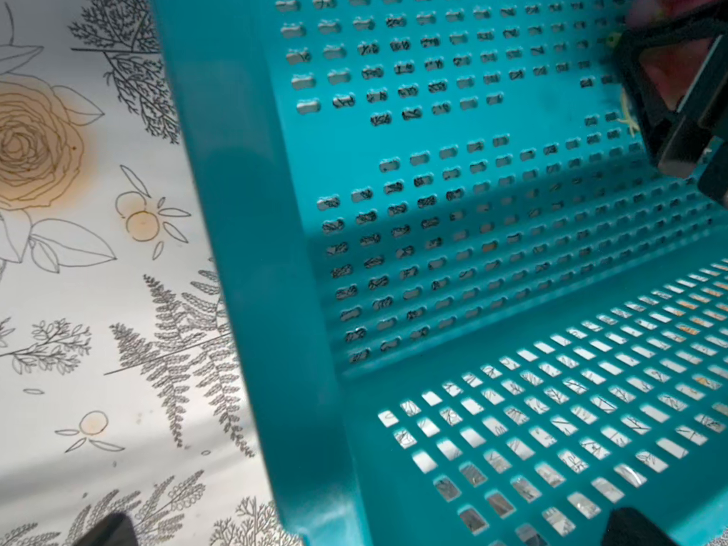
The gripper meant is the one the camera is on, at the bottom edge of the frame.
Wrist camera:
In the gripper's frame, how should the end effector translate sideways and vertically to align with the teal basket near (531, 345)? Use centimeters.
7.6 cm to the right, 4.4 cm down

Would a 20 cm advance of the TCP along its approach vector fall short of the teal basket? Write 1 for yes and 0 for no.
0

